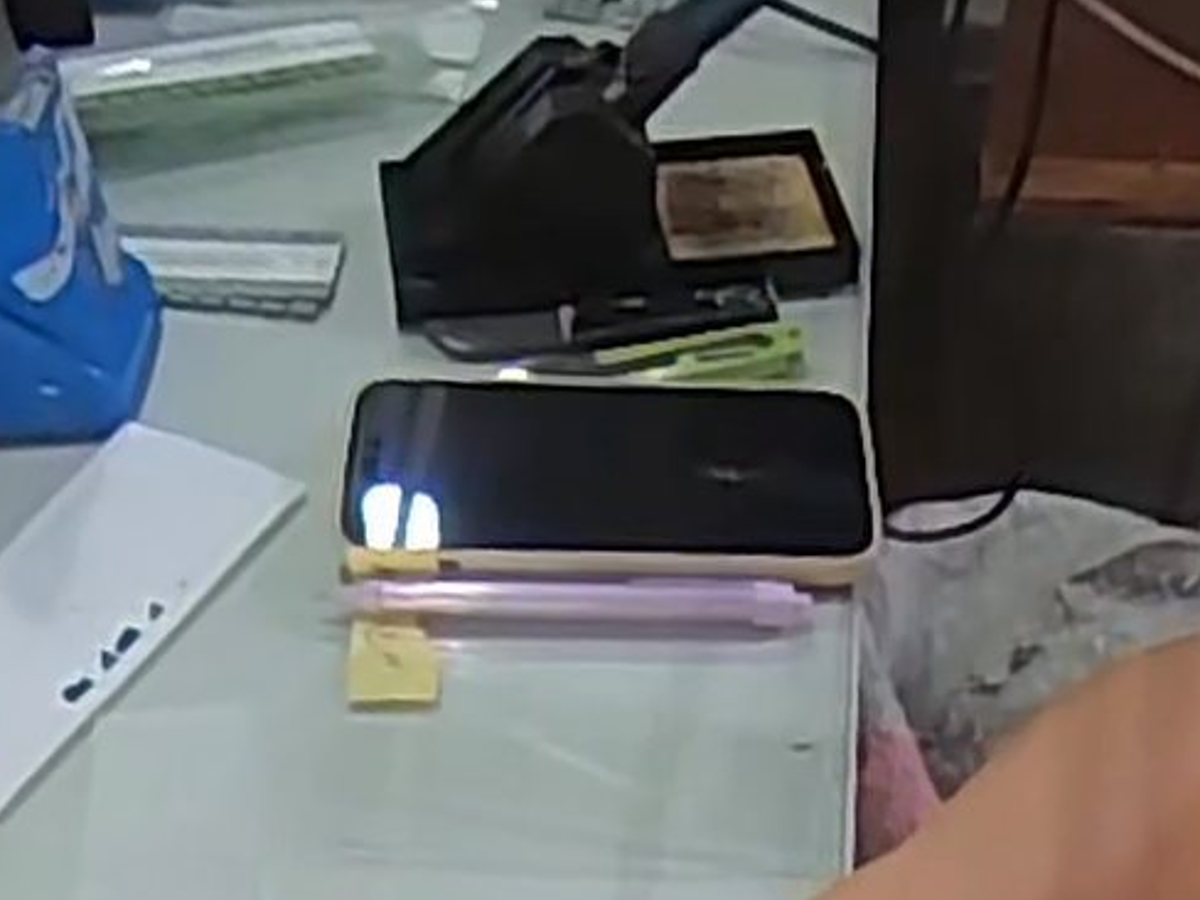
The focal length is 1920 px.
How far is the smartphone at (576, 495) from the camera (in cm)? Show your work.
Edge pixels: (342, 475), (871, 488)
Actual size across the view: about 16.2 cm
Apparent size = sqrt((871 - 342)^2 + (488 - 475)^2) = 529 px
Distance = focal length * actual size / apparent size = 1920 * 16.2 / 529 = 58.8 cm
